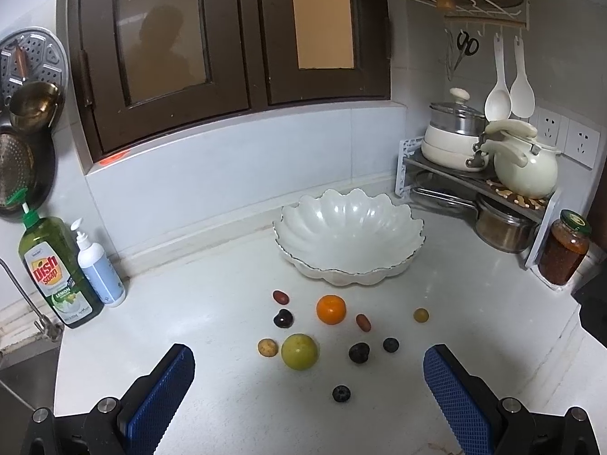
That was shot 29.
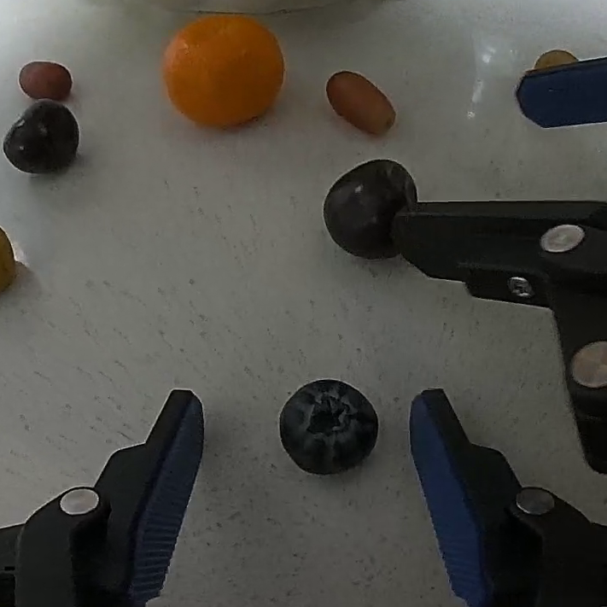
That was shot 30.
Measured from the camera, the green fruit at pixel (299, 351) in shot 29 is 33.9 centimetres away.
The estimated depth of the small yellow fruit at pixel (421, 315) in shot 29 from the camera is 39.5 centimetres.
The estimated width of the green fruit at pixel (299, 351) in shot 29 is 4.8 centimetres.
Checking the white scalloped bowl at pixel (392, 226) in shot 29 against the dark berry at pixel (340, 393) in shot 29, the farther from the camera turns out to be the white scalloped bowl.
